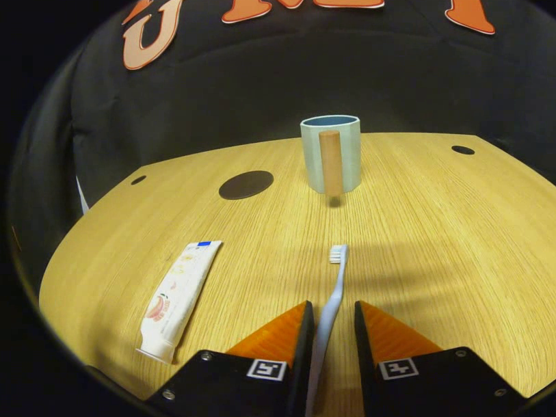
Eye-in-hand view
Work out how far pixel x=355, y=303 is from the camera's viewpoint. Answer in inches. 5.3 in
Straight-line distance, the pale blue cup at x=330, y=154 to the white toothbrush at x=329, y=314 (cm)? 17.6 cm
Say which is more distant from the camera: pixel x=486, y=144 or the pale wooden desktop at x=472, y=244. pixel x=486, y=144
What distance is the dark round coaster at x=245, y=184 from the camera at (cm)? 36.0 cm
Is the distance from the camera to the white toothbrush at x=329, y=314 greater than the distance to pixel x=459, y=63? no
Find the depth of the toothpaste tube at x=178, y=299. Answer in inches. 6.2 in
